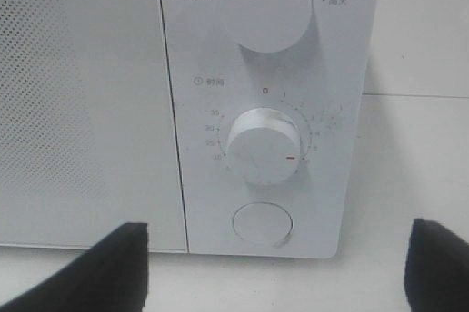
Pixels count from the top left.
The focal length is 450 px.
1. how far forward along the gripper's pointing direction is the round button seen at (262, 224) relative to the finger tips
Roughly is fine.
13 centimetres
